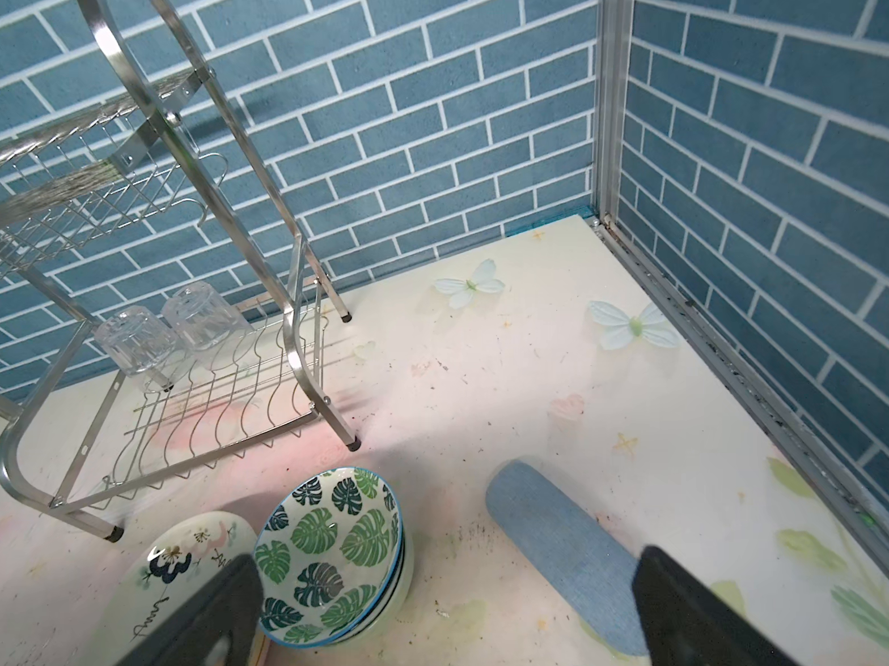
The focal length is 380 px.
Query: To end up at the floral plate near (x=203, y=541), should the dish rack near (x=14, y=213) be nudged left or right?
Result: right
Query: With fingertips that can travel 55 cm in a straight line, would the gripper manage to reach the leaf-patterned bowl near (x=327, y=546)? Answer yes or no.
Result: Yes.
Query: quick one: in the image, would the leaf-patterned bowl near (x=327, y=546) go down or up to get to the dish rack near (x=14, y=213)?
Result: up
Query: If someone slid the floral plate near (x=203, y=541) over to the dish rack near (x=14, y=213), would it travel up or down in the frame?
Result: up
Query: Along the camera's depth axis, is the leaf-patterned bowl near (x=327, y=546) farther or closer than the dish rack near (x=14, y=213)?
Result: farther
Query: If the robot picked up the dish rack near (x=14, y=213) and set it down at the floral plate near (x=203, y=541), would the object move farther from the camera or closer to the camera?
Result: farther
